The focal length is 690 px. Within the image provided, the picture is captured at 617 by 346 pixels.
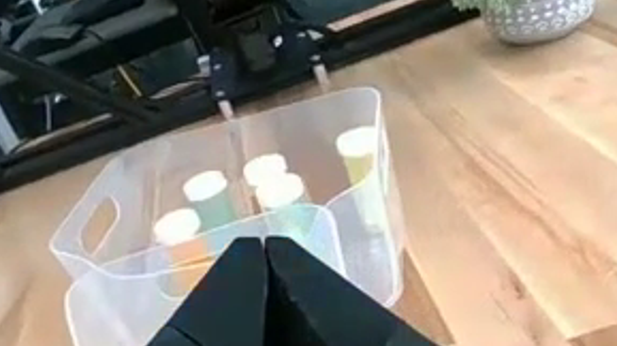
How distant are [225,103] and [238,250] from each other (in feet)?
2.065

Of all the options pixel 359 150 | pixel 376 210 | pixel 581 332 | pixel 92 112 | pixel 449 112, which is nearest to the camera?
pixel 581 332

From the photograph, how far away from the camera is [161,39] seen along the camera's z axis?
106.9cm

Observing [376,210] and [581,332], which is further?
[376,210]

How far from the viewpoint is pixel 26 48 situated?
106.1cm

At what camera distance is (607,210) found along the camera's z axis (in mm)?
399

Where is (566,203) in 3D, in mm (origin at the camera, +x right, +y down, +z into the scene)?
(142, 17, 413)

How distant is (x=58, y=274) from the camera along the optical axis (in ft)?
1.721

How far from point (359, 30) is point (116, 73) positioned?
470 mm

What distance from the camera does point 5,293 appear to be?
0.523 metres

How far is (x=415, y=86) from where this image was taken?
2.072ft

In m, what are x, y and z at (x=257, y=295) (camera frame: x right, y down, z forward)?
(-0.006, 0.015, 0.083)

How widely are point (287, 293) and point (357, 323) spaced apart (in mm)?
12

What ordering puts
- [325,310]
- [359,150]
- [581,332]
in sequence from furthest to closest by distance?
1. [359,150]
2. [581,332]
3. [325,310]

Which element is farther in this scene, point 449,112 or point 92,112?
point 92,112

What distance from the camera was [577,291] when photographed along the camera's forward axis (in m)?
0.350

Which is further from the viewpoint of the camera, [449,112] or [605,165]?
[449,112]

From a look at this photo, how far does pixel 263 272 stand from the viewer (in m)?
0.091

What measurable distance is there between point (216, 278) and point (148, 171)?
0.418 meters

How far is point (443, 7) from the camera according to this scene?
75.6cm

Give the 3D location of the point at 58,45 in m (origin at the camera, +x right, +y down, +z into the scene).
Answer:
(-0.395, -0.201, 1.045)

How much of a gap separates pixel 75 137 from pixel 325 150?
425 millimetres

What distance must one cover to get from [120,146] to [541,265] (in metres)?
0.496
